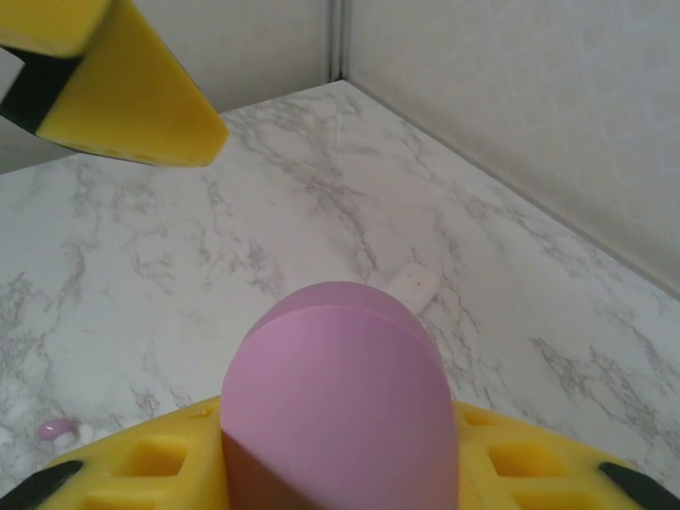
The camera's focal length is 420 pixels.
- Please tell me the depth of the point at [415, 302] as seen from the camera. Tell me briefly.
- Roughly 39.8 centimetres.
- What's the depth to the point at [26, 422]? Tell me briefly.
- Approximately 32.7 centimetres.
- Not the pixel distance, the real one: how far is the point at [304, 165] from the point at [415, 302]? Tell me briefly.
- Roughly 27.5 centimetres.
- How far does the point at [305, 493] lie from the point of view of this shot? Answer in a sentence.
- The depth is 6.3 centimetres.
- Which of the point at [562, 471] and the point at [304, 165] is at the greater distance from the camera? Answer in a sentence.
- The point at [304, 165] is the more distant one.
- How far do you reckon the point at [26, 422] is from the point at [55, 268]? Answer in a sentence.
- I'd say 16.8 centimetres.
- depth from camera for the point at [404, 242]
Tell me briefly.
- Close to 48.0 centimetres.
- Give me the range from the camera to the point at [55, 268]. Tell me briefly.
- 43.4 centimetres, roughly.
